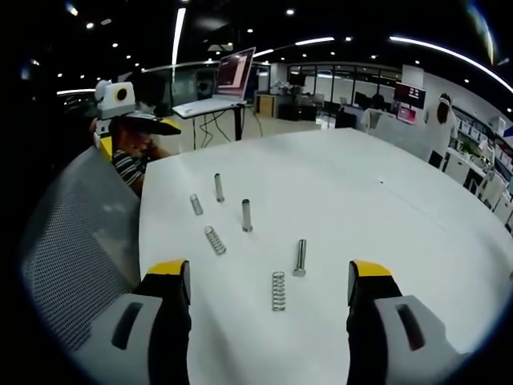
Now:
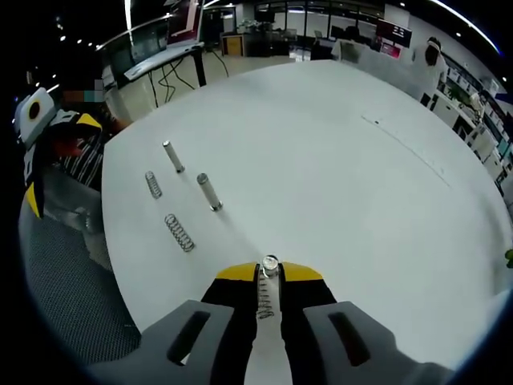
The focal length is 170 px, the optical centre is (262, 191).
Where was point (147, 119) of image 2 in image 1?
[193, 154]
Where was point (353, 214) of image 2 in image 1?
[352, 246]
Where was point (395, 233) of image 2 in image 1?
[388, 263]
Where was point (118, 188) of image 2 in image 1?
[160, 199]
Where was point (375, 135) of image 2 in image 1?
[379, 192]
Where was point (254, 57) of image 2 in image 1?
[283, 119]
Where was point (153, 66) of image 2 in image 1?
[203, 112]
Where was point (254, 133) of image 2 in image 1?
[282, 184]
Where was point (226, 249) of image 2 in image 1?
[252, 257]
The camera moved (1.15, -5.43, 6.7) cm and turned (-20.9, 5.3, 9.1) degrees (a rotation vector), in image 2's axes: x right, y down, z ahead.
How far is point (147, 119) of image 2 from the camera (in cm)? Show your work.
In image 1: (193, 154)
Lens distortion: too large to triangulate
Estimated depth ≈ 38.0 cm
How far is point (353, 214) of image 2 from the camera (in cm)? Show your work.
In image 1: (352, 246)
Lens distortion: too large to triangulate
Estimated depth ≈ 19.6 cm
